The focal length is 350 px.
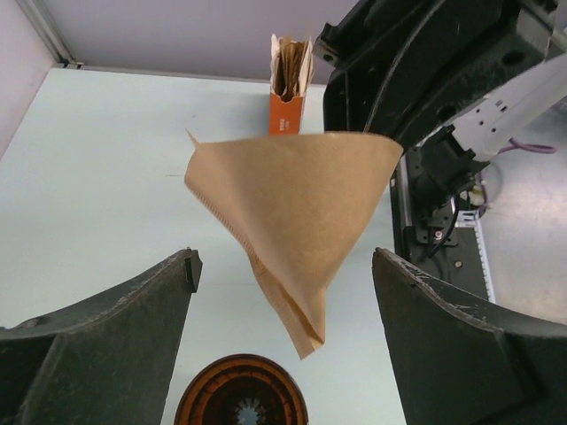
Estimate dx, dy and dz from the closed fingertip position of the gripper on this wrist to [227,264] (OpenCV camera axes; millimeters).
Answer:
(-91, 59, 395)

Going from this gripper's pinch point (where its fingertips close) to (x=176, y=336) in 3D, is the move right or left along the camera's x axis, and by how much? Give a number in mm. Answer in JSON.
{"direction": "left", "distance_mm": 39}

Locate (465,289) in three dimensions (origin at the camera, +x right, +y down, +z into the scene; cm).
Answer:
(27.9, 11.5, 53.6)

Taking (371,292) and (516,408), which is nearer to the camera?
(516,408)

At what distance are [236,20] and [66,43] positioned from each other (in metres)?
0.393

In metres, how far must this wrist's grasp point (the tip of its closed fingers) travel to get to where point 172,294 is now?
0.048

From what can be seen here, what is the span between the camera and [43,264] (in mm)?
529

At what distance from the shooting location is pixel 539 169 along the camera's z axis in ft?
2.151

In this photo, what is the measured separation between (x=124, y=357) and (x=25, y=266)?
57.1 cm

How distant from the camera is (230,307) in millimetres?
513

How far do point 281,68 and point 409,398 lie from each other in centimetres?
53.7

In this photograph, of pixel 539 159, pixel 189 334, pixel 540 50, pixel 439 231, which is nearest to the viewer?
pixel 540 50

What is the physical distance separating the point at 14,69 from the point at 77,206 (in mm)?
319

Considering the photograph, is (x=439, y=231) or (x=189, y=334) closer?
(x=189, y=334)

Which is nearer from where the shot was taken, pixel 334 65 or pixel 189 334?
pixel 334 65

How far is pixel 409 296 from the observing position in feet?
0.343

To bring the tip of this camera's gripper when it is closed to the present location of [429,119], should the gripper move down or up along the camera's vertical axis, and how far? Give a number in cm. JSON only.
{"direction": "up", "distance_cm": 6.5}

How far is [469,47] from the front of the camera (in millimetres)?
148

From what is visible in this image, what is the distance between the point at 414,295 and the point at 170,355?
3.34 inches

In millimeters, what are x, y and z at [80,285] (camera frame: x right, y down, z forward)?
(-311, 106, 517)

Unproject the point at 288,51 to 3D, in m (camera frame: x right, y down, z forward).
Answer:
(0.003, -0.260, 0.548)

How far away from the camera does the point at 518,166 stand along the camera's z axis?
65.7 cm

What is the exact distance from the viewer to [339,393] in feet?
1.530

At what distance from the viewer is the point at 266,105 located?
0.704 metres

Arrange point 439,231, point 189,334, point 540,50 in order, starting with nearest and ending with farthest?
point 540,50 < point 189,334 < point 439,231

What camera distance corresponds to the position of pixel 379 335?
505 millimetres

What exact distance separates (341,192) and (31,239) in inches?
23.58
